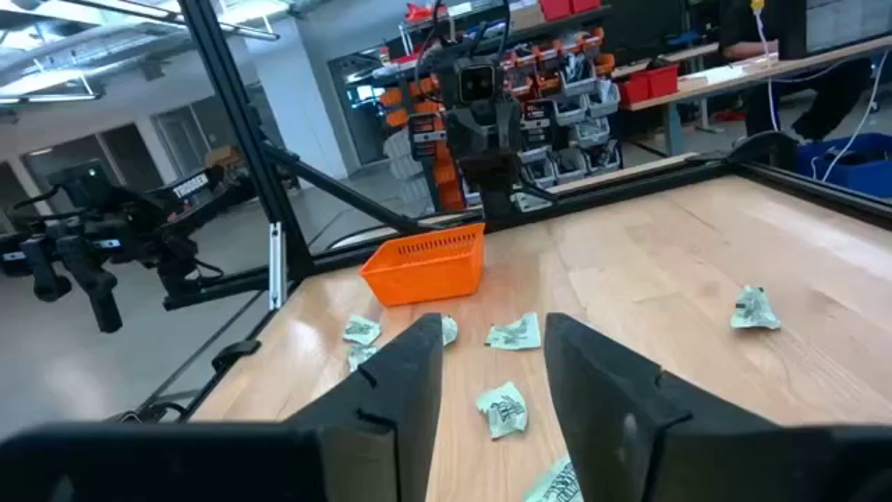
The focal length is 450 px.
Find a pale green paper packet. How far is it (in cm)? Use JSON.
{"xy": [499, 403], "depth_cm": 35.3}
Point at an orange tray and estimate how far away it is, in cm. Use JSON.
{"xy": [423, 267], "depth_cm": 53.9}
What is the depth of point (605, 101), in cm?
213.7
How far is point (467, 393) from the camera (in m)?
0.379
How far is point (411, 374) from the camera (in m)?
0.073
